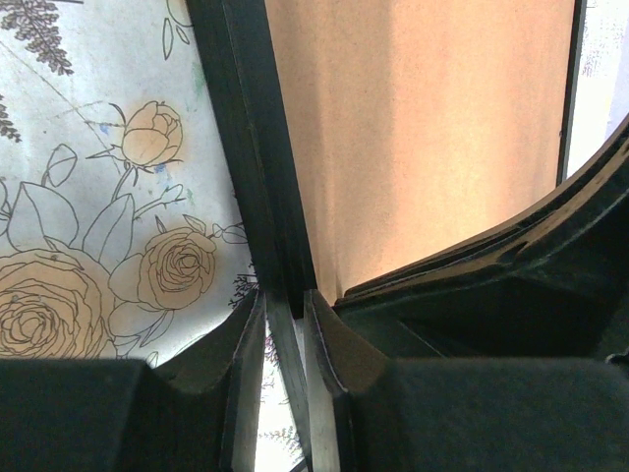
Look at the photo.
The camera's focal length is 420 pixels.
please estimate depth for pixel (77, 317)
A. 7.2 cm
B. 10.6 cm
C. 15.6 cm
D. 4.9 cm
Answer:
B
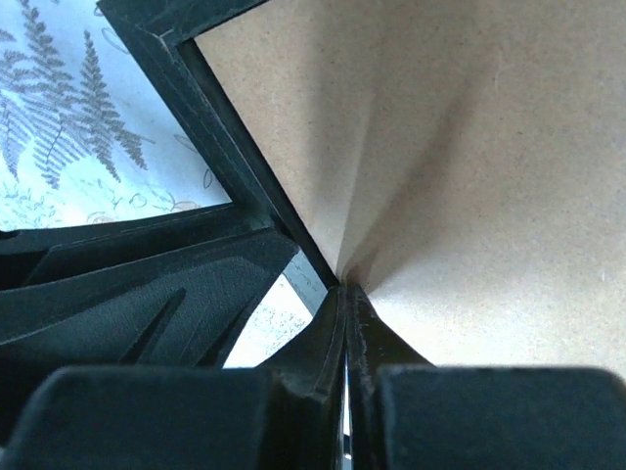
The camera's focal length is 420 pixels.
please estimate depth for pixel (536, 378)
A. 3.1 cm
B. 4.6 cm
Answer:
A
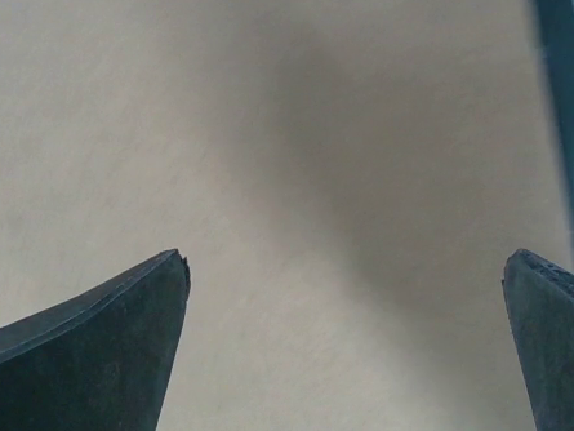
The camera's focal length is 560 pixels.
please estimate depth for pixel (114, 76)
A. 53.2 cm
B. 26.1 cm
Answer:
B
